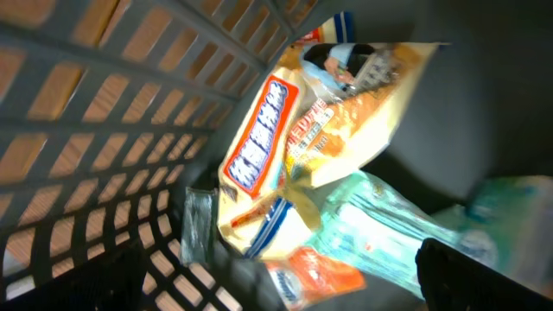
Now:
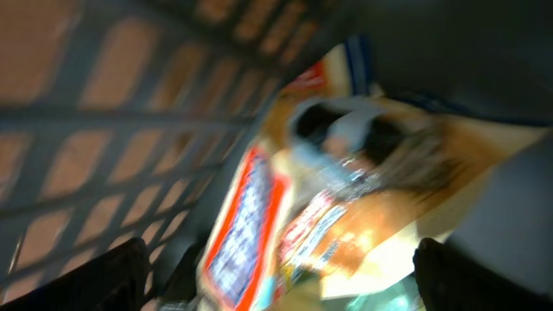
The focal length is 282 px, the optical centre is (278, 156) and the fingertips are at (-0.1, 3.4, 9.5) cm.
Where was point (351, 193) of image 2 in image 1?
[337, 98]
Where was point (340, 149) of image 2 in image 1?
[334, 67]
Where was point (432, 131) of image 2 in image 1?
[387, 47]
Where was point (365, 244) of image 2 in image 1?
[344, 136]
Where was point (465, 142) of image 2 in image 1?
[403, 51]
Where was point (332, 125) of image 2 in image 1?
[329, 52]
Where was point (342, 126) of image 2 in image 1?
[335, 52]
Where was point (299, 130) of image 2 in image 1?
[306, 58]
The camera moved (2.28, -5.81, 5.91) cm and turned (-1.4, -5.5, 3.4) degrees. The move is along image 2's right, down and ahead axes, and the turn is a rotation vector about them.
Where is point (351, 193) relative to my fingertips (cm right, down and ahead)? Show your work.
Same point in image 1: (337, 98)
Lens distortion: small
Without the rotation = (337, 98) rotated by (1.4, 5.5, -3.4) degrees = (362, 85)
Shift in y = 85 − 193 = -108 px
Pixels from centre = 85 − 156 = -71 px
Depth = (focal length × move down − pixels from centre × move ahead) ÷ shift = (282 × (-5.81) − (-71) × 5.91) ÷ (-108) = (-1638.42 − (-419.61)) ÷ (-108) = -1218.81 ÷ (-108) = 11.3 cm
Right of the camera = (x − centre x) × depth ÷ focal length = (351 − 278) × 11.3 ÷ 282 = 2.9 cm
Down from the camera = (y − centre y) × depth ÷ focal length = (193 − 156) × 11.3 ÷ 282 = 1.5 cm
From the fingertips = (right, down, depth) − fingertips = (2.9, 1.5, 11.3) − (-0.1, 3.4, 9.5) = (3.0, -1.9, 1.8) cm
Between the fingers? no
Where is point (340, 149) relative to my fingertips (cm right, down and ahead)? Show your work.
Same point in image 1: (334, 67)
Lens distortion: small
Without the rotation = (334, 67) rotated by (1.4, 5.5, -3.4) degrees = (358, 53)
Shift in y = 53 − 149 = -96 px
Pixels from centre = 53 − 156 = -103 px
Depth = (focal length × move down − pixels from centre × move ahead) ÷ shift = (282 × (-5.81) − (-103) × 5.91) ÷ (-96) = (-1638.42 − (-608.73)) ÷ (-96) = -1029.69 ÷ (-96) = 10.7 cm
Right of the camera = (x − centre x) × depth ÷ focal length = (340 − 278) × 10.7 ÷ 282 = 2.4 cm
Down from the camera = (y − centre y) × depth ÷ focal length = (149 − 156) × 10.7 ÷ 282 = -0.3 cm
From the fingertips = (right, down, depth) − fingertips = (2.4, -0.3, 10.7) − (-0.1, 3.4, 9.5) = (2.5, -3.7, 1.2) cm
Between the fingers? no
